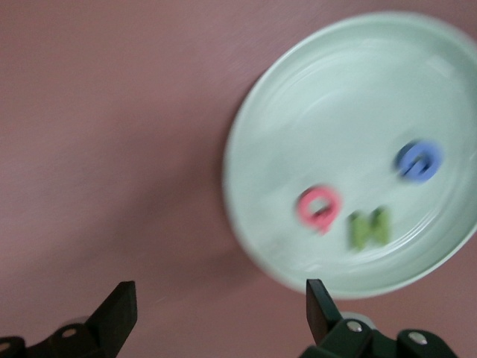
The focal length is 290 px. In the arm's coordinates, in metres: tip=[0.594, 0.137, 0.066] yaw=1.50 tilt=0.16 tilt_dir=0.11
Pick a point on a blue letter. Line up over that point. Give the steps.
Blue letter: pixel (417, 159)
Spot straight below the gripper: (223, 231)
Gap right in the picture ~ 0.148 m
Gap up in the picture ~ 0.058 m
Picture right, in the arm's axes = (cos(yaw), sin(yaw)) = (cos(1.50), sin(1.50)) = (0.071, 0.997)
Picture up, in the arm's axes = (-sin(yaw), cos(yaw)) = (-0.997, 0.071)
Move = gap right * picture right + gap up * picture up = 0.148 * (0.071, 0.997) + 0.058 * (-0.997, 0.071) = (-0.047, 0.152) m
Goal = tip + move = (0.594, 0.137) + (-0.047, 0.152) = (0.547, 0.289) m
Distance to move = sqrt((-0.047)**2 + 0.152**2) = 0.159 m
Lined up before the move (within 0.02 m)? 0.159 >= 0.02, so no
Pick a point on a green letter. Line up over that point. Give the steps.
Green letter: pixel (369, 227)
Spot straight below the gripper: (223, 231)
Gap right in the picture ~ 0.118 m
Gap up in the picture ~ 0.001 m
Picture right, in the arm's axes = (cos(yaw), sin(yaw)) = (cos(1.50), sin(1.50)) = (0.071, 0.997)
Picture up, in the arm's axes = (-sin(yaw), cos(yaw)) = (-0.997, 0.071)
Move = gap right * picture right + gap up * picture up = 0.118 * (0.071, 0.997) + 0.001 * (-0.997, 0.071) = (0.007, 0.118) m
Goal = tip + move = (0.594, 0.137) + (0.007, 0.118) = (0.601, 0.255) m
Distance to move = sqrt(0.007**2 + 0.118**2) = 0.118 m
Lined up before the move (within 0.02 m)? 0.118 >= 0.02, so no
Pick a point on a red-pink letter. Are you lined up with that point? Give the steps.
Red-pink letter: pixel (320, 208)
Spot straight below the gripper: (223, 231)
Gap right in the picture ~ 0.077 m
Gap up in the picture ~ 0.019 m
Picture right, in the arm's axes = (cos(yaw), sin(yaw)) = (cos(1.50), sin(1.50)) = (0.071, 0.997)
Picture up, in the arm's axes = (-sin(yaw), cos(yaw)) = (-0.997, 0.071)
Move = gap right * picture right + gap up * picture up = 0.077 * (0.071, 0.997) + 0.019 * (-0.997, 0.071) = (-0.013, 0.078) m
Goal = tip + move = (0.594, 0.137) + (-0.013, 0.078) = (0.581, 0.215) m
Distance to move = sqrt((-0.013)**2 + 0.078**2) = 0.079 m
Lined up (within 0.02 m)? 0.079 >= 0.02, so no
